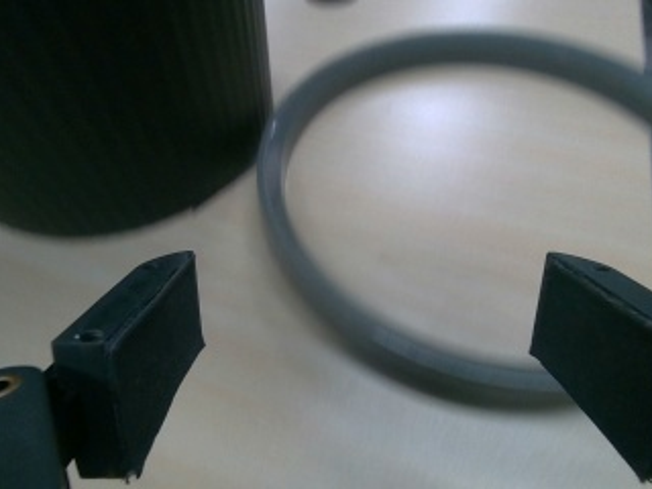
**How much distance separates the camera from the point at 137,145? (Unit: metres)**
0.201 metres.

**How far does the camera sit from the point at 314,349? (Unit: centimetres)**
19.6 centimetres.

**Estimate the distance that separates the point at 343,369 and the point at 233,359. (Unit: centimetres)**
4.9 centimetres.

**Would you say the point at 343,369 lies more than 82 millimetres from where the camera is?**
Yes.

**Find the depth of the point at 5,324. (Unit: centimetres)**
21.0 centimetres.

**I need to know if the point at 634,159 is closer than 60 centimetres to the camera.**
Yes.

